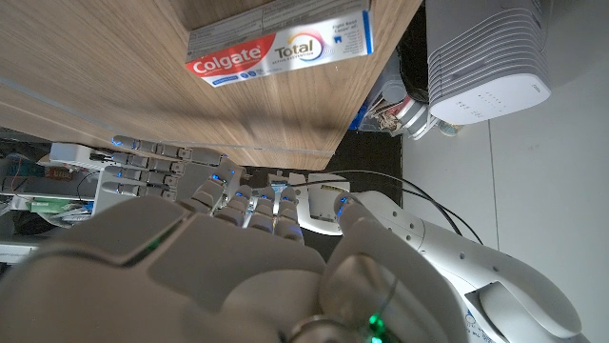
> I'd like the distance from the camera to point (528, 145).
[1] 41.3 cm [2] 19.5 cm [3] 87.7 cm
[3] 87.7 cm
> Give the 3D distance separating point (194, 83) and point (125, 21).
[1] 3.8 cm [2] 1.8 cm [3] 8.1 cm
[3] 8.1 cm
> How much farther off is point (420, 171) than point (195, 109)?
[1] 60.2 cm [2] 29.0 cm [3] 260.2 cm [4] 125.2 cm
[4] 125.2 cm
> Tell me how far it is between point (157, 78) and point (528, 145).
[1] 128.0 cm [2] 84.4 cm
[1] 128.0 cm
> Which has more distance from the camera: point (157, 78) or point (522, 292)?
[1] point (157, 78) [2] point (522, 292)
[2] point (522, 292)
